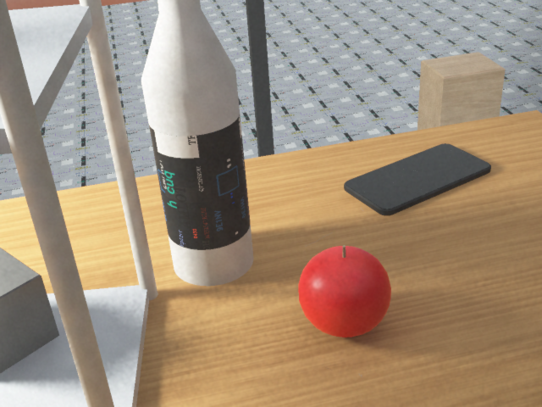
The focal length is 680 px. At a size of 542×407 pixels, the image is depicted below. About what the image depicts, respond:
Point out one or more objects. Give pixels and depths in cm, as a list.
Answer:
- phone (416, 179): 73.1 cm

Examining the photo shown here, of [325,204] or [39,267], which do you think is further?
[325,204]

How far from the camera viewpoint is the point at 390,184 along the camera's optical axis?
2.381 feet

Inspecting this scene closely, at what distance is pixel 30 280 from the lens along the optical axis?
510mm

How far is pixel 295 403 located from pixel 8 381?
0.216 m

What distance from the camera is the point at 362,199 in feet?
2.324

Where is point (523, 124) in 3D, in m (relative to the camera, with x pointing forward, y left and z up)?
(0.845, -0.315, 0.099)

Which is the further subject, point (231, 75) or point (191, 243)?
point (191, 243)

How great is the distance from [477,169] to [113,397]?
458mm

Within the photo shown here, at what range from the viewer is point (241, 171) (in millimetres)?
578

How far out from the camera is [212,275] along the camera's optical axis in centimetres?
60.5

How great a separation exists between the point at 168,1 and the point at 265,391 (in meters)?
0.296

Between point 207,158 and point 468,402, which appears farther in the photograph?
point 207,158

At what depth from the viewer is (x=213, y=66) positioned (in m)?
0.519

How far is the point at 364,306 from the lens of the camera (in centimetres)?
50.6

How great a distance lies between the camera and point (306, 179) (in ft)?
2.502

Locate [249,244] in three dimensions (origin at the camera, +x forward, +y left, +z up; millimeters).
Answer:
(620, 20, -38)

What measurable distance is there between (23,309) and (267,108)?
1.700m
